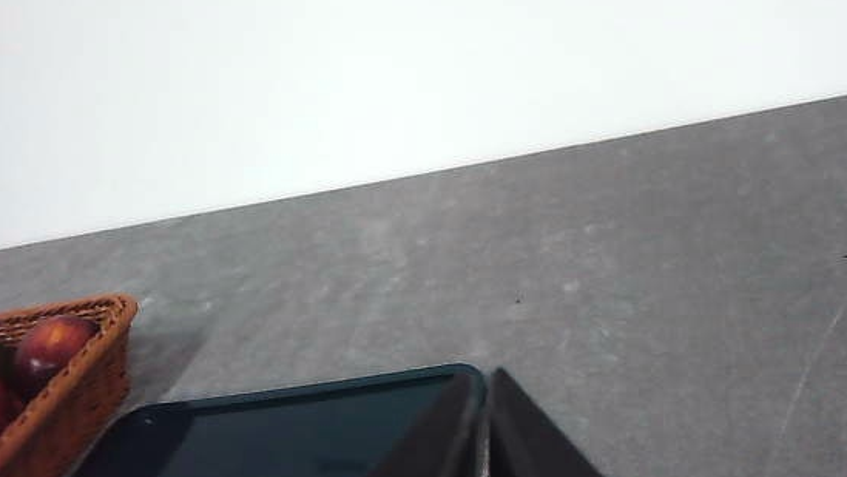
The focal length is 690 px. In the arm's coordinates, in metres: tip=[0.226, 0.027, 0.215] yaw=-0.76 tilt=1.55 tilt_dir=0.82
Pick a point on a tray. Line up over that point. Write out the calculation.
Tray: pixel (235, 476)
Where the gripper would land: below the image
Offset right in the image ≈ -0.202 m
Offset up in the image ≈ 0.225 m
Image right, in the arm's axes = (cos(yaw), sin(yaw)) = (cos(-0.76), sin(-0.76)) = (0.725, -0.689)
Image up, in the arm's axes = (-sin(yaw), cos(yaw)) = (0.689, 0.725)
Move = offset right × image right + offset up × image up = -0.202 × (0.725, -0.689) + 0.225 × (0.689, 0.725) = (0.009, 0.302) m
Target = tip + move = (0.226, 0.027) + (0.009, 0.302) = (0.235, 0.329) m
Distance to move = √(0.009² + 0.302²) = 0.302 m
Lined up before moving (within 0.02 m)? 0.302 ≥ 0.02, so no
